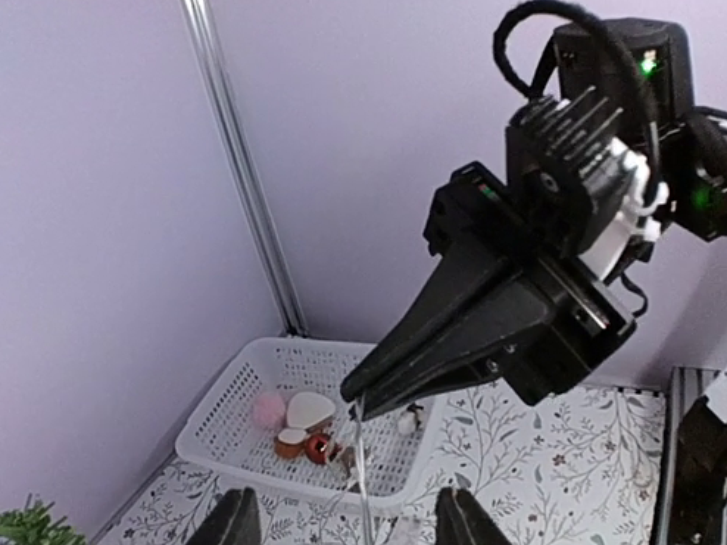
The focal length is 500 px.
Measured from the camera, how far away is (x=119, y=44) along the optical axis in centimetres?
62.2

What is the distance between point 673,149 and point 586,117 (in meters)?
0.147

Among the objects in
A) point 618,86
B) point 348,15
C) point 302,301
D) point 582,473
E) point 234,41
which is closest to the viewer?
point 618,86

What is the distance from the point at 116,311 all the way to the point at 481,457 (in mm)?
566

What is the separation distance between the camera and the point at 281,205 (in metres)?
0.896

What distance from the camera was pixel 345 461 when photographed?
68.9 centimetres

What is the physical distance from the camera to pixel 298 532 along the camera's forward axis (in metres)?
0.607

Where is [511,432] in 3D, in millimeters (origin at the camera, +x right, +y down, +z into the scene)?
(215, 231, 682)

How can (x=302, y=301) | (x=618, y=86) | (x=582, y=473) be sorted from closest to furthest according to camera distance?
(x=618, y=86) → (x=582, y=473) → (x=302, y=301)

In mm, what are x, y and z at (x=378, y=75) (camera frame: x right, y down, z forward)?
(23, -278, 675)

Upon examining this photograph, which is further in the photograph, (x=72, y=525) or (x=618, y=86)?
(x=72, y=525)

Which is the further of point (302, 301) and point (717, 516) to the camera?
point (302, 301)

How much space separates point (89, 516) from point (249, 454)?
28.2 centimetres

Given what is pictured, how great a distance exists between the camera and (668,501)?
50.9 cm

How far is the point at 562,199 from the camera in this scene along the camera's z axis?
139mm

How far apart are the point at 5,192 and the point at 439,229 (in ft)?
1.843

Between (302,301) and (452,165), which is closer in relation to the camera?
(452,165)

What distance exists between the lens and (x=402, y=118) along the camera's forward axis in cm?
69.6

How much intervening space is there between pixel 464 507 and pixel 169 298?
76.0 centimetres

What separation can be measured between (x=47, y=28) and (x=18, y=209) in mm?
244

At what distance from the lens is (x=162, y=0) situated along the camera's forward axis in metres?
0.670

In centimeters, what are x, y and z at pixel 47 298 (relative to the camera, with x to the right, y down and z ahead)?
(-42.0, 3.7, 57.7)

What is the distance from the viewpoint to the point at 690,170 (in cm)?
22.3
